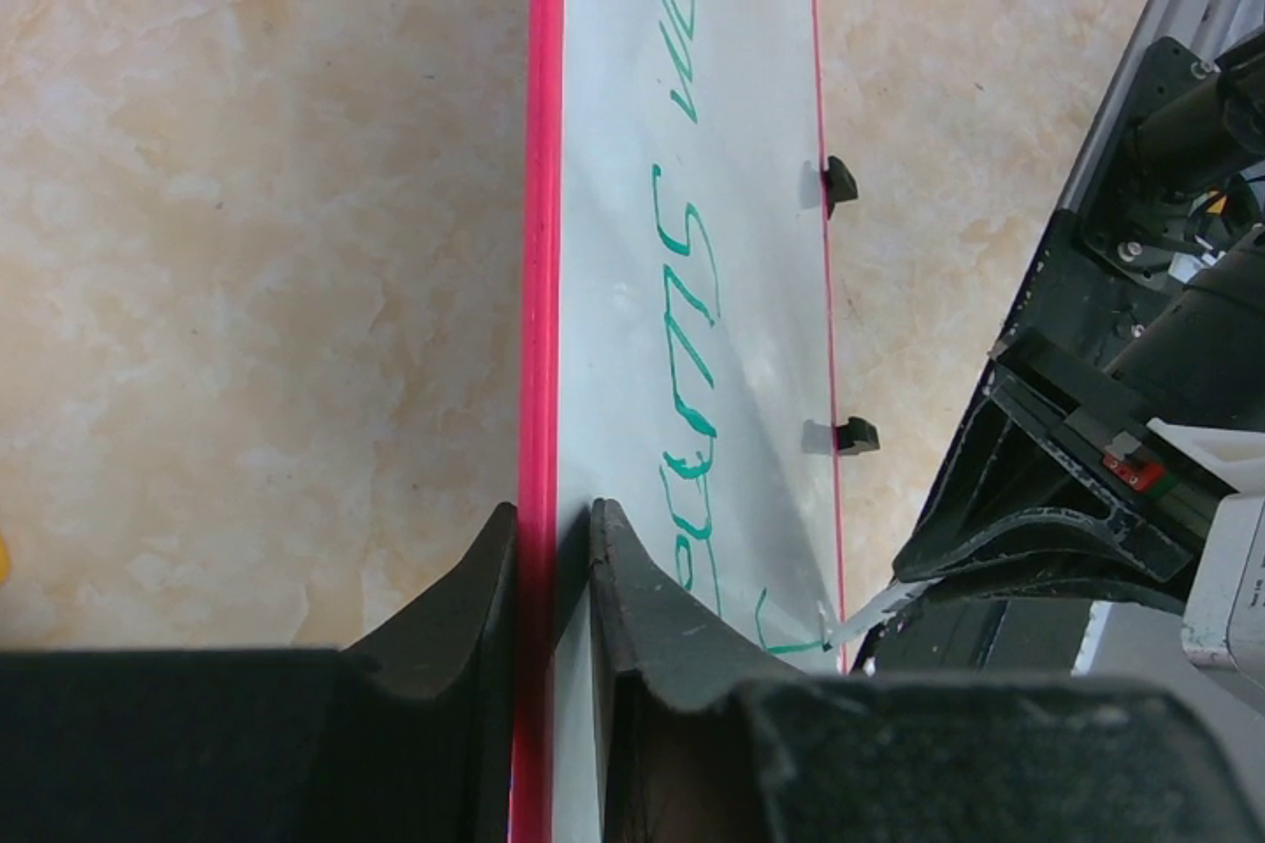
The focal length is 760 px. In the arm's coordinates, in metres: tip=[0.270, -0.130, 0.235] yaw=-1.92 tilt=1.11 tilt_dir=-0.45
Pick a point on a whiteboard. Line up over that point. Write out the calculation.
Whiteboard: at (696, 394)
Spot straight below the gripper: (557, 520)
Offset right in the picture ~ 0.048 m
Offset up in the picture ~ 0.040 m
Picture right, in the arm's axes = (cos(yaw), sin(yaw)) = (cos(-1.92), sin(-1.92)) = (-0.342, -0.940)
Picture up, in the arm's axes = (-sin(yaw), cos(yaw)) = (0.940, -0.342)
Move = offset right * picture right + offset up * picture up = 0.048 * (-0.342, -0.940) + 0.040 * (0.940, -0.342) = (0.021, -0.059) m
New position = tip + move = (0.270, -0.130) + (0.021, -0.059) = (0.291, -0.189) m
Distance to move = sqrt(0.021**2 + (-0.059)**2) = 0.063 m
Lined up before the move (within 0.02 m)? 0.063 >= 0.02, so no
